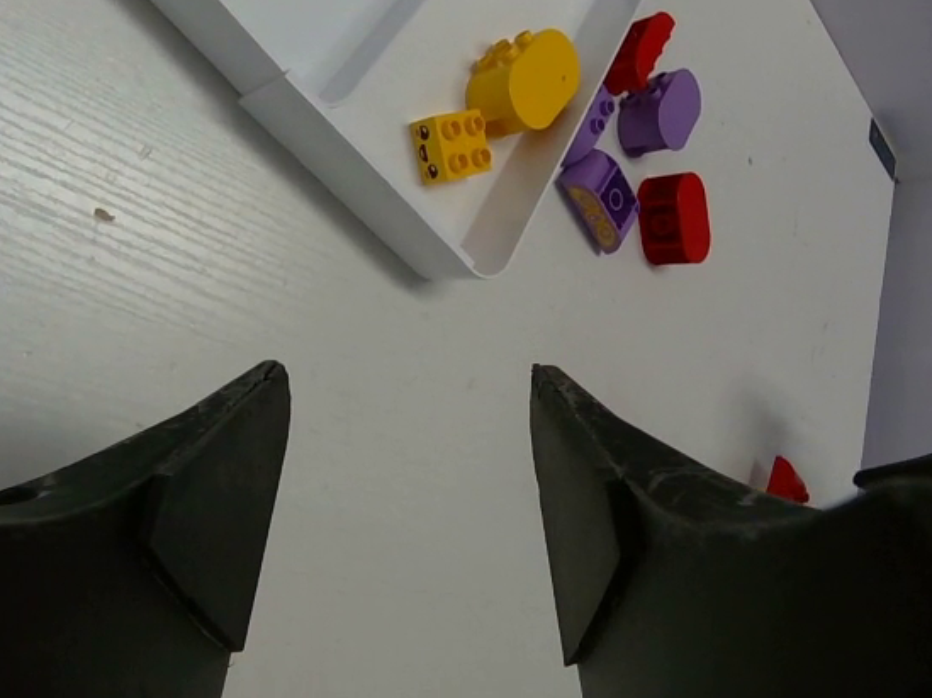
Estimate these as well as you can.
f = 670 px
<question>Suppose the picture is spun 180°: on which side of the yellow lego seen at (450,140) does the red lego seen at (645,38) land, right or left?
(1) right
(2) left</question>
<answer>2</answer>
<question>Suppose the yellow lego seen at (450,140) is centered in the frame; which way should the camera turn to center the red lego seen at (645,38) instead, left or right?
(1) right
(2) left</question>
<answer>1</answer>
